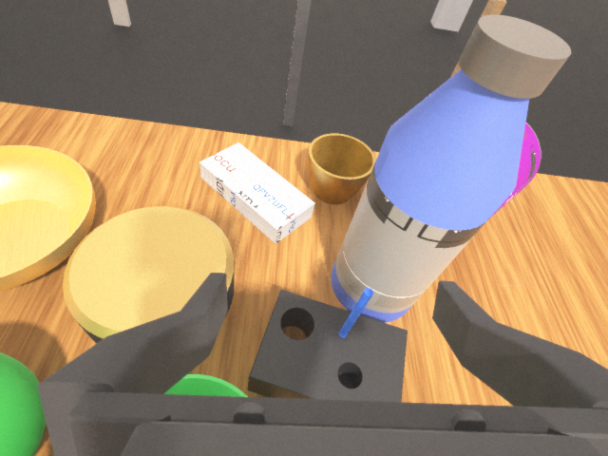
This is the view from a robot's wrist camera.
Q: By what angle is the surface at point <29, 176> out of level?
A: 44°
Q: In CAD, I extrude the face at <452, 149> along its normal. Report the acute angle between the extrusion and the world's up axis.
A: 64°
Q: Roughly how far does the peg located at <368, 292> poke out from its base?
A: 48mm
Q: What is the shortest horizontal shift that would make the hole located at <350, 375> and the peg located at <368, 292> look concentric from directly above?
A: 21mm
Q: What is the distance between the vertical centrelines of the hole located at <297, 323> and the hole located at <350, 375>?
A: 37mm
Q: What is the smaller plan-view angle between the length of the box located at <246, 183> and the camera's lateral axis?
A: 43°
